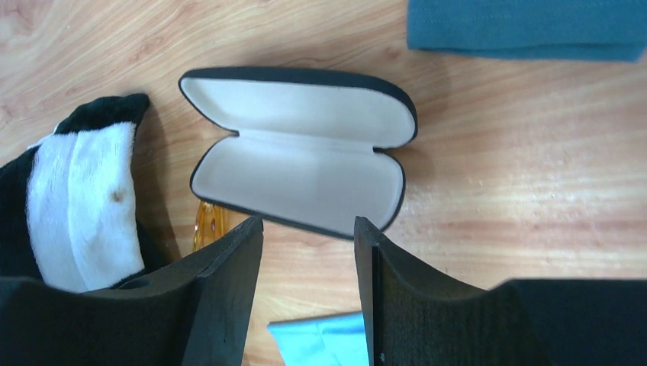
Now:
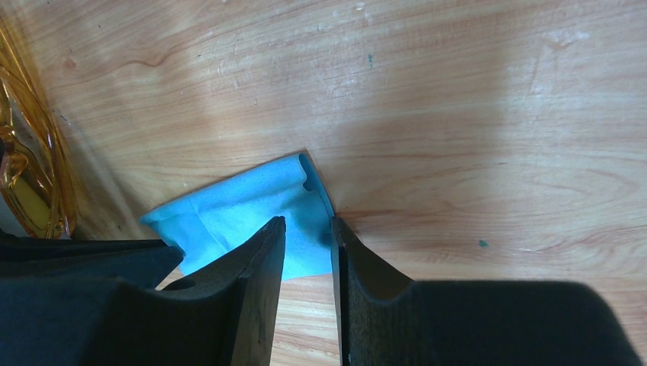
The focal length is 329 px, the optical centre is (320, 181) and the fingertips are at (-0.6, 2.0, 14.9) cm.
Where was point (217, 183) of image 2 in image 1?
[337, 316]
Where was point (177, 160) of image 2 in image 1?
[311, 297]
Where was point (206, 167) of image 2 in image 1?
[332, 305]
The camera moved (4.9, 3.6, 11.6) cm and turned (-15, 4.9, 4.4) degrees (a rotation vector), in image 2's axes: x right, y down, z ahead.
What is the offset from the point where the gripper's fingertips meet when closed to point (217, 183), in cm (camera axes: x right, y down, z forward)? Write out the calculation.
Match in image 1: (337, 316)
Lens distortion: small
With the camera's turn undone = (337, 316) rotated by (15, -4.9, -4.4) degrees = (315, 223)
Parallax in x = 315 - 217 = 98 px
Pixels from centre = 315 - 320 = -5 px
Depth = (focal length × move right - pixels from centre × move ahead) / parallax = (329 × 4.9 - (-5) × 11.6) / 98 = (1612.1 - (-58)) / 98 = 1670.1 / 98 = 17.0 cm
Right of the camera = (x - centre x) × depth / focal length = (217 - 320) × 17.0 / 329 = -5.3 cm
Down from the camera = (y - centre y) × depth / focal length = (183 - 181) × 17.0 / 329 = 0.1 cm
Offset = (right, down, depth) - fingertips = (-5.3, 0.1, 17.0) - (-0.6, 2.0, 14.9) = (-4.7, -1.9, 2.1) cm
Would closing now pinch that exact spot? no
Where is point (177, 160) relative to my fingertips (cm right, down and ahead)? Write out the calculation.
Match in image 1: (311, 297)
Lens distortion: small
With the camera's turn undone = (311, 297) rotated by (15, -4.9, -4.4) degrees = (289, 208)
Parallax in x = 289 - 177 = 112 px
Pixels from centre = 289 - 320 = -31 px
Depth = (focal length × move right - pixels from centre × move ahead) / parallax = (329 × 4.9 - (-31) × 11.6) / 112 = (1612.1 - (-359.6)) / 112 = 1971.7 / 112 = 17.6 cm
Right of the camera = (x - centre x) × depth / focal length = (177 - 320) × 17.6 / 329 = -7.6 cm
Down from the camera = (y - centre y) × depth / focal length = (160 - 181) × 17.6 / 329 = -1.1 cm
Offset = (right, down, depth) - fingertips = (-7.6, -1.1, 17.6) - (-0.6, 2.0, 14.9) = (-7.0, -3.1, 2.7) cm
Would closing now pinch that exact spot? no
